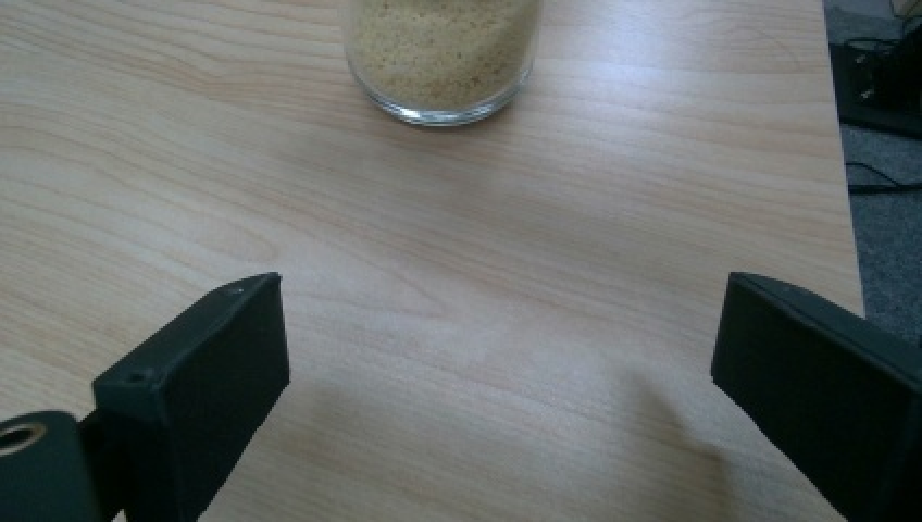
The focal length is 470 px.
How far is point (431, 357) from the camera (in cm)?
11.3
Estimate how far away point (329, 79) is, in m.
0.163
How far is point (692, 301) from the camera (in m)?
0.122
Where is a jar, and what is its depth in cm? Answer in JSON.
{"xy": [442, 53], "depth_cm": 12.6}
